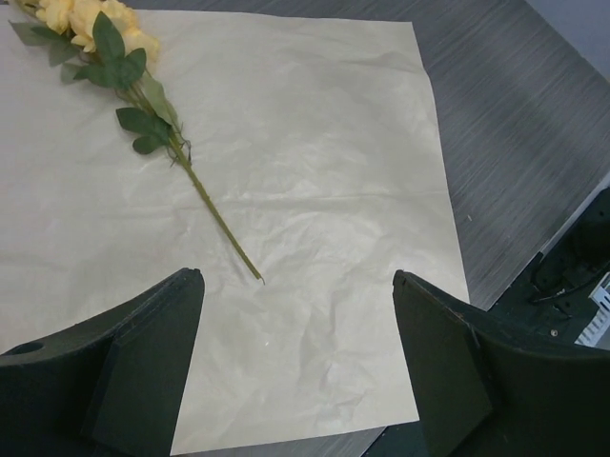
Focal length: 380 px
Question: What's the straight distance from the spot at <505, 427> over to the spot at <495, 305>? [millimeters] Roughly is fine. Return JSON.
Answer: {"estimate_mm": 447}

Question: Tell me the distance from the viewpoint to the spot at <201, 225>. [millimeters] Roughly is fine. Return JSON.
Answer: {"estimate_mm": 429}

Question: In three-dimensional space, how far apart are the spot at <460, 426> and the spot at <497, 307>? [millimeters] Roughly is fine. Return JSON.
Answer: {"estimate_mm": 432}

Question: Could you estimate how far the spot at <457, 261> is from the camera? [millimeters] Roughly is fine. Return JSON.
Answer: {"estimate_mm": 467}

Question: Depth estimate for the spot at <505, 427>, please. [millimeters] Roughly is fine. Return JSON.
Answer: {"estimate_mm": 70}

